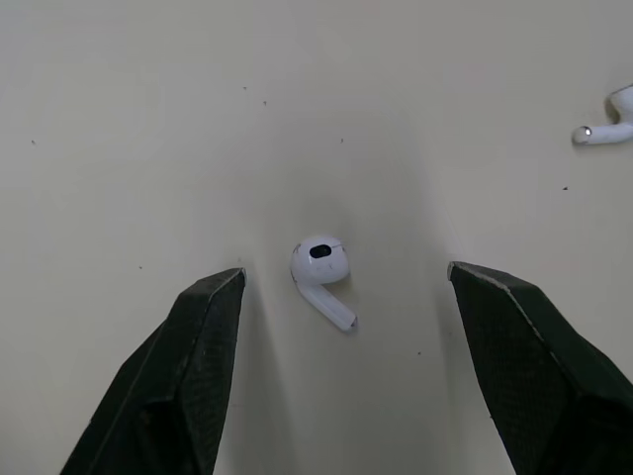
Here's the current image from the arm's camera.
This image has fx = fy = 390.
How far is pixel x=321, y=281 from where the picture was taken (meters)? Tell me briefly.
Pixel x=321, y=281 sits about 0.108 m away.

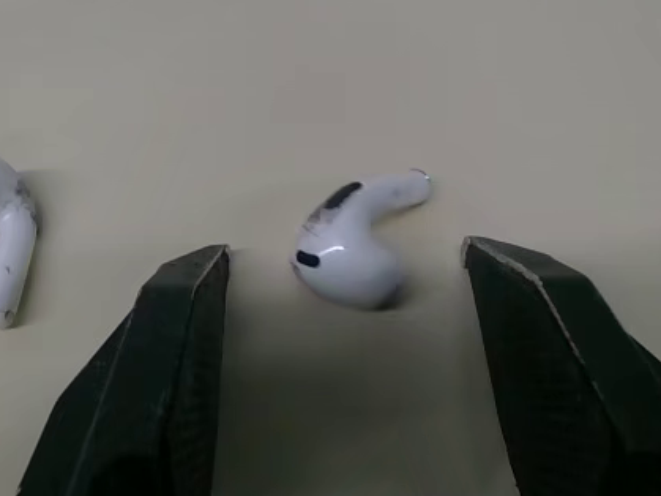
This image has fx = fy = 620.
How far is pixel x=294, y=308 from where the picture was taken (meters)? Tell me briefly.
Pixel x=294, y=308 sits about 0.099 m away.

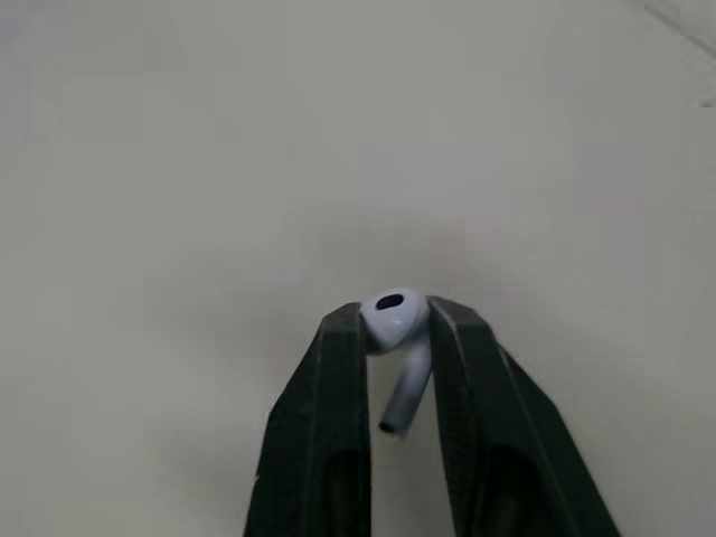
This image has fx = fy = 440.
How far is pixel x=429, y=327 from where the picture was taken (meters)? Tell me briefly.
Pixel x=429, y=327 sits about 0.093 m away.

